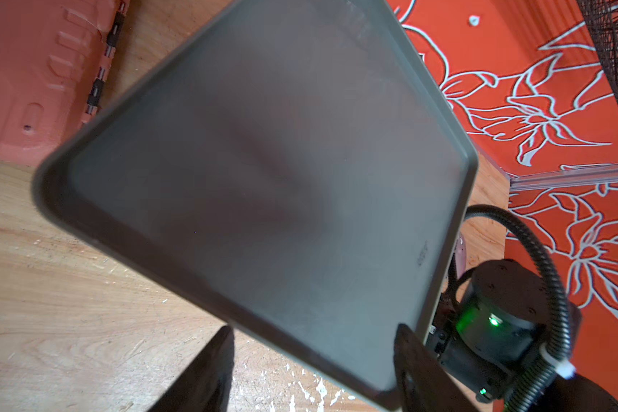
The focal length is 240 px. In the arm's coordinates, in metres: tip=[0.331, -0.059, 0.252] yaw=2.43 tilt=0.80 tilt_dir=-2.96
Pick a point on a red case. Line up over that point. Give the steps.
Red case: pixel (39, 52)
Where the gripper would land: (282, 318)
Error right in the picture ~ -0.137 m
Error up in the picture ~ 0.167 m
Picture right, in the arm's axes = (cos(yaw), sin(yaw)) = (cos(2.43), sin(2.43)) = (-0.757, 0.653)
Picture up, in the arm's axes = (-sin(yaw), cos(yaw)) = (-0.653, -0.757)
Move = error right * picture right + error up * picture up = -0.137 * (-0.757, 0.653) + 0.167 * (-0.653, -0.757) = (-0.005, -0.216) m
Goal = tip + move = (0.331, -0.059) + (-0.005, -0.216) = (0.326, -0.275) m
Length of the move = sqrt((-0.005)**2 + (-0.216)**2) = 0.216 m
Already lined up (within 0.02 m)? 0.216 >= 0.02, so no
